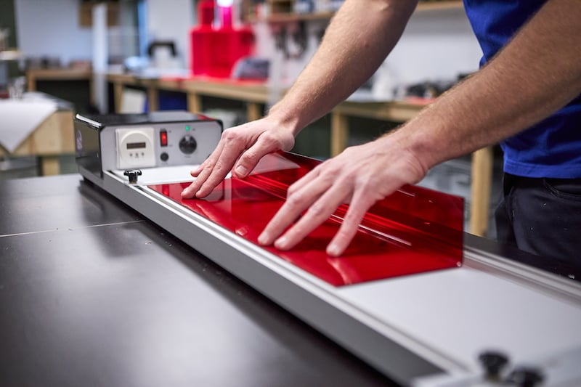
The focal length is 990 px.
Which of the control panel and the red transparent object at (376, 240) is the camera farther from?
the control panel
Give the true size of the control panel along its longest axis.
0.18 m
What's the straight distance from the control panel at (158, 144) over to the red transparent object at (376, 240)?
0.55 m
